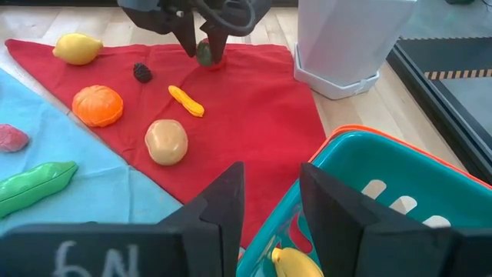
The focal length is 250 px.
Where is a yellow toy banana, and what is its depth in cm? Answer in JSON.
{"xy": [294, 265], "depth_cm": 19.6}
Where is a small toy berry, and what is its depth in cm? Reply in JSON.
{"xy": [142, 73], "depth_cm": 34.1}
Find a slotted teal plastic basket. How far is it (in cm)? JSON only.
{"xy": [377, 165], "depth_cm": 21.3}
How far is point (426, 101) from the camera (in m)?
0.346
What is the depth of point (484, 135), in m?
1.454
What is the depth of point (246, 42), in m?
0.428
